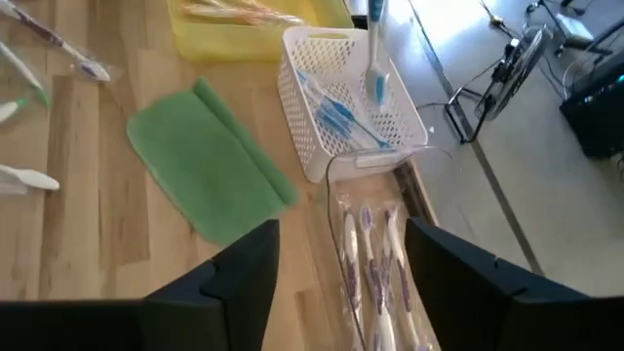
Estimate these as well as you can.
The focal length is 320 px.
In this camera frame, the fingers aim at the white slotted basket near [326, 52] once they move up.
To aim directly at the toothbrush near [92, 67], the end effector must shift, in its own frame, up.
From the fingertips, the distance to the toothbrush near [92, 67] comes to 0.397 m.
